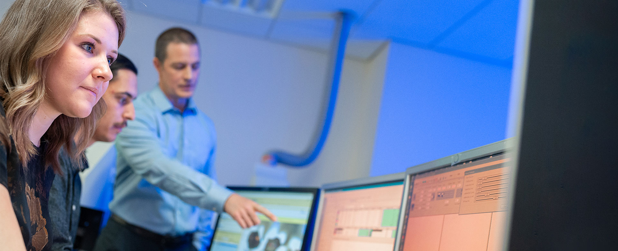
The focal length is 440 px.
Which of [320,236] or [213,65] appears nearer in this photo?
[320,236]

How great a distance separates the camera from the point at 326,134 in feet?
8.63

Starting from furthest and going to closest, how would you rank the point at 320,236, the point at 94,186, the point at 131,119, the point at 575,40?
the point at 94,186
the point at 131,119
the point at 320,236
the point at 575,40

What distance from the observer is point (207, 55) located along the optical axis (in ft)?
9.09

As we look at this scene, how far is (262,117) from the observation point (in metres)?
2.80

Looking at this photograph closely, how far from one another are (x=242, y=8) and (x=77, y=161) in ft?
5.48

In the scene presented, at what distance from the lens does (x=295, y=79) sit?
114 inches

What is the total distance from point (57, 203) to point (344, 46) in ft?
5.96

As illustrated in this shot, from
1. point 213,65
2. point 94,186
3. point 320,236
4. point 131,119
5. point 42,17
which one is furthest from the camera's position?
point 213,65

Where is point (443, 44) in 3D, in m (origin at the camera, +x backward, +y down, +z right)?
(-2.72, -0.50, 0.83)

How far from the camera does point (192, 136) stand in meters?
1.76

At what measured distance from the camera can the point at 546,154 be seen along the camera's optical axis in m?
0.32

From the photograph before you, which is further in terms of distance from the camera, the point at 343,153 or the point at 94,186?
the point at 343,153

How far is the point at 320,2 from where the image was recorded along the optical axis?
2375 mm

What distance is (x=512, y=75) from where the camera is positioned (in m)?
0.34

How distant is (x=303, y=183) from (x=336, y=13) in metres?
1.06

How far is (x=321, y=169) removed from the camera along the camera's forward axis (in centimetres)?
282

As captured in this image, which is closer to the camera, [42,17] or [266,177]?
[42,17]

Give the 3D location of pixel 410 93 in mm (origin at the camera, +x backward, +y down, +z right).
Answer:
(-2752, -199, 637)

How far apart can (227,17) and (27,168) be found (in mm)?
2030

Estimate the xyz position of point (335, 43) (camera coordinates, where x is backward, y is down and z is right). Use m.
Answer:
(-2.55, -0.48, 0.15)

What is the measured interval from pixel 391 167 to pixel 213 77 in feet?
4.05

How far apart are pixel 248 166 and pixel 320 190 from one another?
4.69 feet
